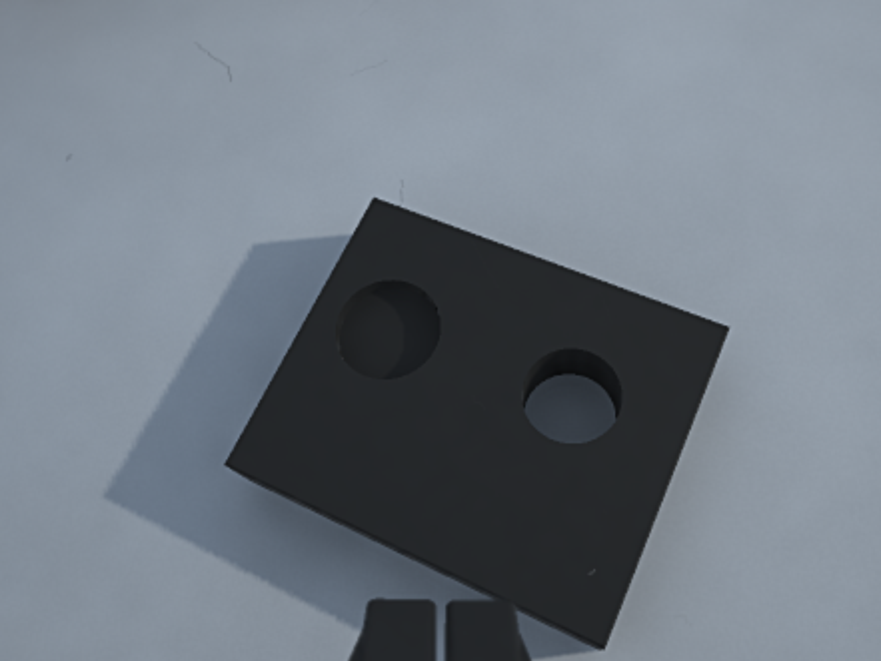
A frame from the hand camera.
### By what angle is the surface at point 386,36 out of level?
0 deg

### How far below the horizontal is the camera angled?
67 deg

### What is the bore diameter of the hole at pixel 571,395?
2 cm

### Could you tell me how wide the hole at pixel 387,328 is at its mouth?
2 cm

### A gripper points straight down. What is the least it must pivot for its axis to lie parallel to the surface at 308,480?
90 deg

